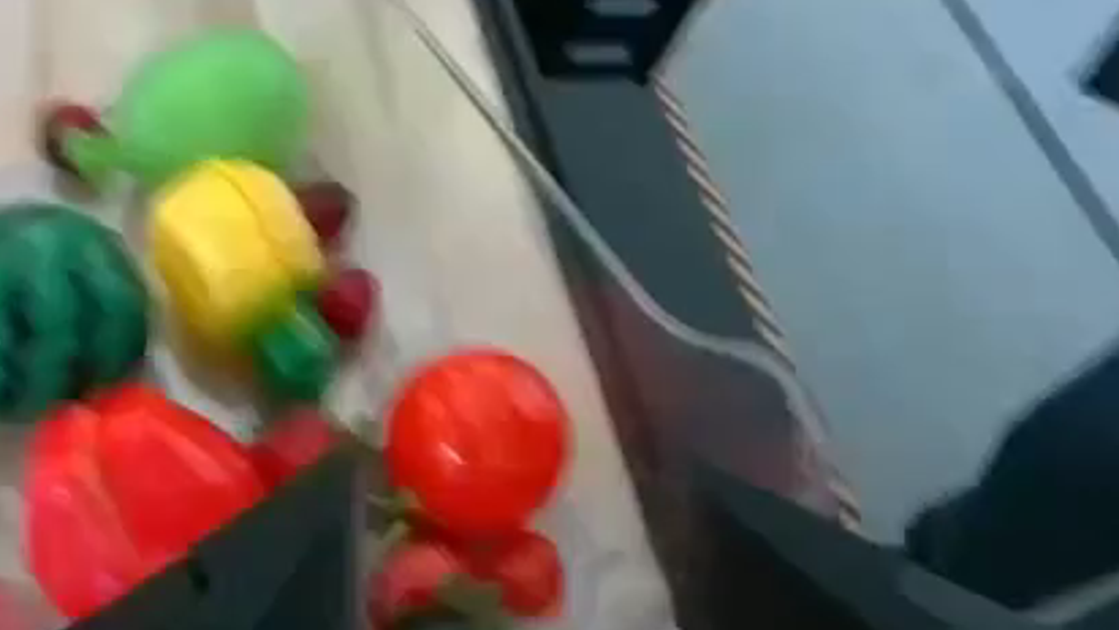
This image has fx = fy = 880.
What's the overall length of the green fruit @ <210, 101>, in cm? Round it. 7
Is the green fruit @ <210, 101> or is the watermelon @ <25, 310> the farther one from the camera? green fruit
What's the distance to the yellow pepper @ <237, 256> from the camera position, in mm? 253
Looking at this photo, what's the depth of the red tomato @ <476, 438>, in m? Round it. 0.24
